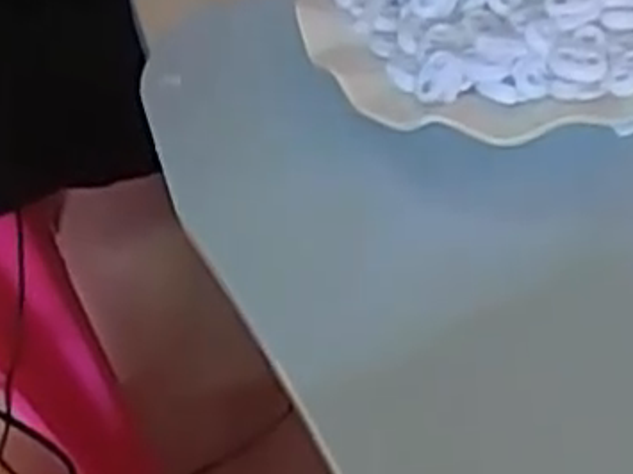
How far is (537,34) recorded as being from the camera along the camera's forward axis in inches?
16.58

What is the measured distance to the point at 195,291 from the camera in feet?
5.336

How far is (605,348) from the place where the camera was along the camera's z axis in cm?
44.5

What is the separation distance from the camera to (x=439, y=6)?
1.493 ft

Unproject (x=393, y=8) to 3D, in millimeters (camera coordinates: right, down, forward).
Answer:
(32, -96, 470)

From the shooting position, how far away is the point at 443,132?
1.350ft

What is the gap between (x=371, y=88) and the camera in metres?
0.443

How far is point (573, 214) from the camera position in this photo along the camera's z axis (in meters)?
0.401

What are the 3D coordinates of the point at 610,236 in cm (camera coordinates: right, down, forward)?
(10.7, 0.0, 40.3)

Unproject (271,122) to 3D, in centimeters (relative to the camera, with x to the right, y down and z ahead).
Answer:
(-1.7, -4.7, 47.0)

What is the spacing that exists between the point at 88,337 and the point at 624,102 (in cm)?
87.2

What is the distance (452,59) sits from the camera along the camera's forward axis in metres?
0.429

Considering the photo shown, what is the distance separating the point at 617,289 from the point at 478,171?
0.071 meters

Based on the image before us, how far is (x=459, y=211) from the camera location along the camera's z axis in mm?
421
